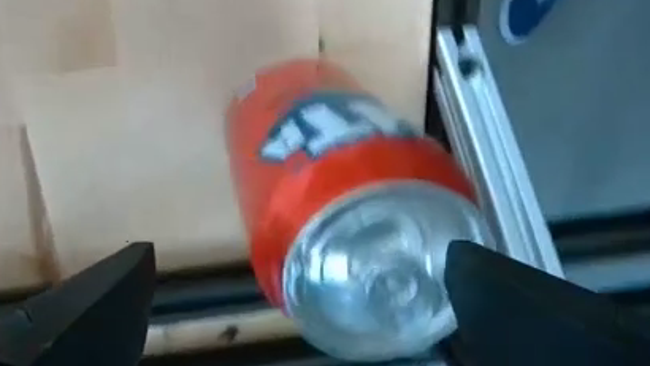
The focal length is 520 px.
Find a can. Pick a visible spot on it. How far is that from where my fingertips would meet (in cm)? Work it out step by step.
Where the fingertips would meet: at (306, 266), depth ≈ 11.0 cm
Can: at (352, 189), depth ≈ 12.8 cm
Ahead = object depth − fingertip depth = 12.8 − 11.0 = 1.8 cm
Right of the fingertips ≈ 1.3 cm
Down from the fingertips ≈ -1.6 cm
Total distance = √(ahead² + right² + down²) = √(1.8² + 1.3² + (-1.6)²) = 2.7 cm
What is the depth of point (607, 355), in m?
0.064
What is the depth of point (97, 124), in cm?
23.1
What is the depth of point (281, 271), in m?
0.130
